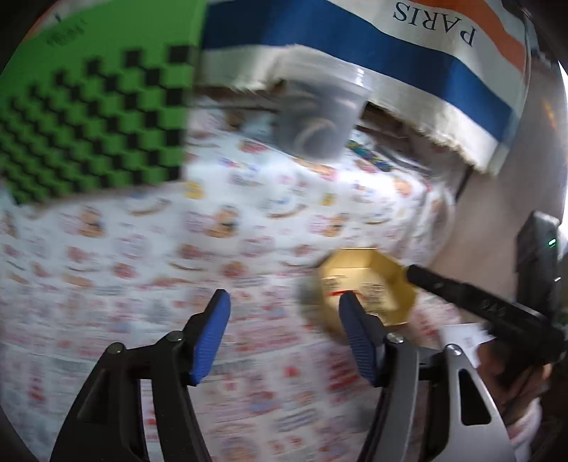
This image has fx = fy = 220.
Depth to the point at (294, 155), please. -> 0.204 m.
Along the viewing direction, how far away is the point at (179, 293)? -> 0.221 m.
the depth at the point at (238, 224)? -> 0.207 m.
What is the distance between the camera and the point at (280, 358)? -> 0.192 m.
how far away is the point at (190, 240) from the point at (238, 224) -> 0.050 m.
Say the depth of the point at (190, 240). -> 0.199 m.
